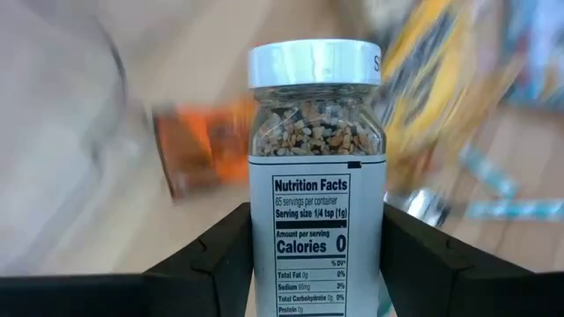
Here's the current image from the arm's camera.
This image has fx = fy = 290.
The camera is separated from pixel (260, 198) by 8.5 cm.
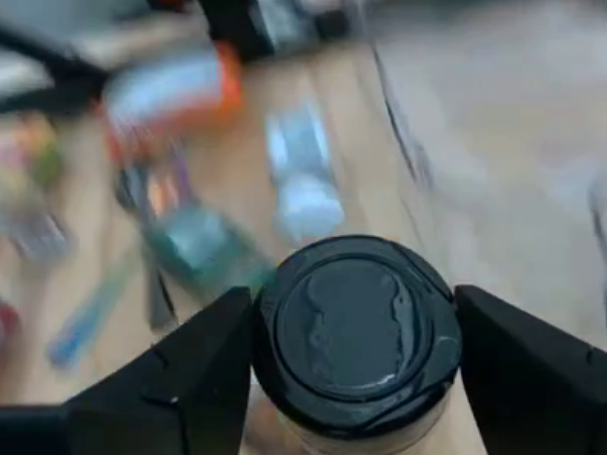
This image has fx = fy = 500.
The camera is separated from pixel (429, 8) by 52.5 cm.
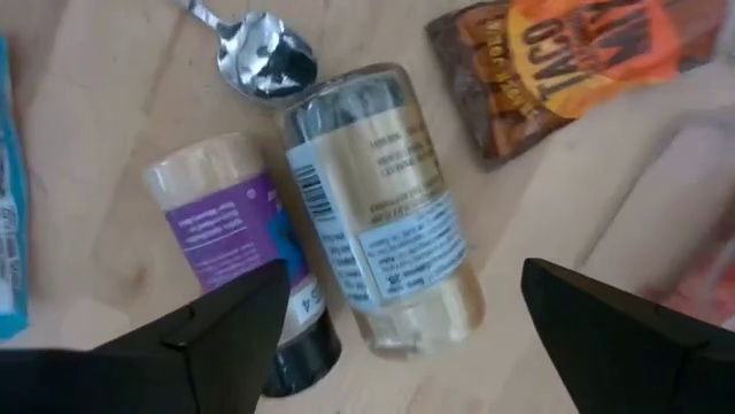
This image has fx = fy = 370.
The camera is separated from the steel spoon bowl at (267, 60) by 15.9 cm.
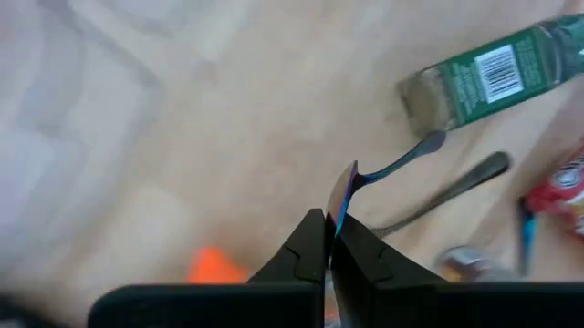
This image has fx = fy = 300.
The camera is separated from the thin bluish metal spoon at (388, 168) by 21.2 cm.
